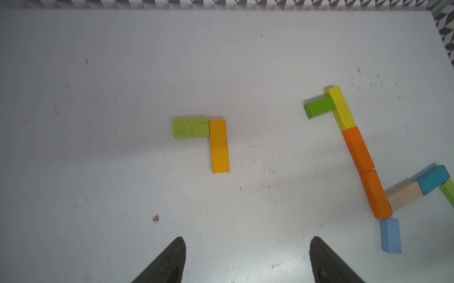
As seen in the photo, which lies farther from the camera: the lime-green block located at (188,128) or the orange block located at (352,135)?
the orange block
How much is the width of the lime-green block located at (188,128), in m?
0.032 metres
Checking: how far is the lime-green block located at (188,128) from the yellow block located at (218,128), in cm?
5.1 centimetres
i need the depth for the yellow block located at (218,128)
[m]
0.281 metres
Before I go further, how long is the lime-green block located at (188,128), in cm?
6.1 centimetres
